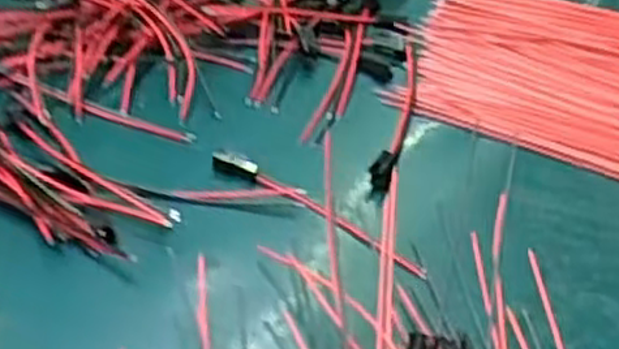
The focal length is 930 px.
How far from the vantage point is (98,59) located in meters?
0.449

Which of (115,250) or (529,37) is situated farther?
(529,37)

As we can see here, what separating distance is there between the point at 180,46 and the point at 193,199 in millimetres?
95

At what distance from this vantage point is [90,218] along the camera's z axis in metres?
0.367

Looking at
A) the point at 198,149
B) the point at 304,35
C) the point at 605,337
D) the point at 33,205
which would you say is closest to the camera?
the point at 605,337

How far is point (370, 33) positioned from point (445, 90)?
0.056m

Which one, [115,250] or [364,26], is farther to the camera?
[364,26]

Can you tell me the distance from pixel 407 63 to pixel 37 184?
180 millimetres

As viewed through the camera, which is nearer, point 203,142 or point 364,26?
point 203,142

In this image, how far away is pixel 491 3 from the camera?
1.590 ft

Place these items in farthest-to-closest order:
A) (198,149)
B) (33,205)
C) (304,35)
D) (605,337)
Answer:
(304,35) → (198,149) → (33,205) → (605,337)

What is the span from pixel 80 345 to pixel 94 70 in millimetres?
153

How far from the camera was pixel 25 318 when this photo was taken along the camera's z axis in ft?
1.116

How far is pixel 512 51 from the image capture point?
0.458 metres

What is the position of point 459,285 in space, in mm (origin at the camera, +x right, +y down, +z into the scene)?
(56, 42, 347)

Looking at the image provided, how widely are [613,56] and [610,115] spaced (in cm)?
3.9

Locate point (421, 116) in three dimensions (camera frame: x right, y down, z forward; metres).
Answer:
(0.052, -0.027, 0.430)

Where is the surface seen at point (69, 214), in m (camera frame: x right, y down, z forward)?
(-0.089, 0.015, 0.368)

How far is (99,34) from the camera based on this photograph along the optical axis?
45.2 centimetres

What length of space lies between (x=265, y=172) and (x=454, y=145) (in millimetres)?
85

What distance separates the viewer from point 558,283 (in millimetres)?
352

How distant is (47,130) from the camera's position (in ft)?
1.339

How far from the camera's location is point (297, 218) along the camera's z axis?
0.374 m
